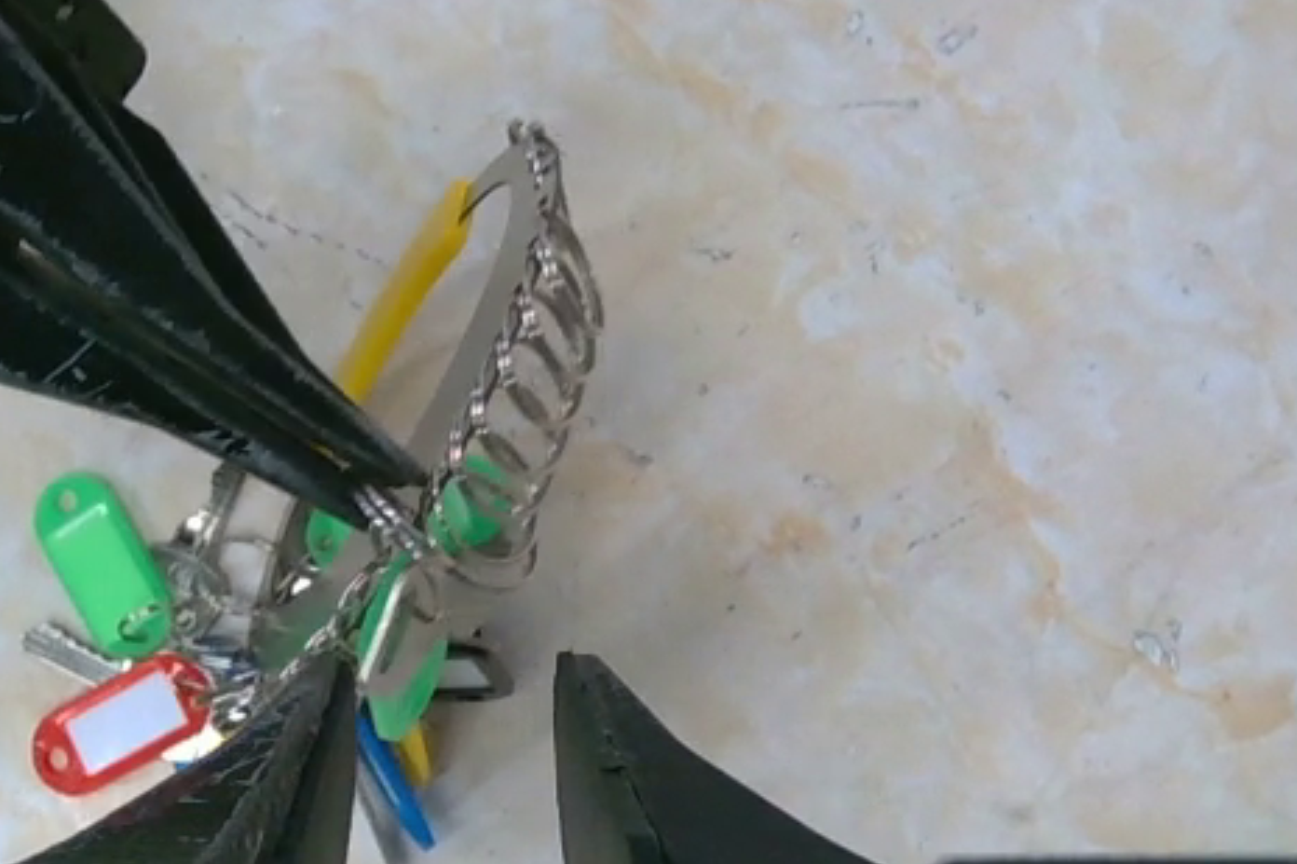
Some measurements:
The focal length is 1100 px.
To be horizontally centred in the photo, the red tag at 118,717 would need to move right.
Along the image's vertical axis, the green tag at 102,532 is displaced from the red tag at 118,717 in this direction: up.
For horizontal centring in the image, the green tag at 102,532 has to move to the right.
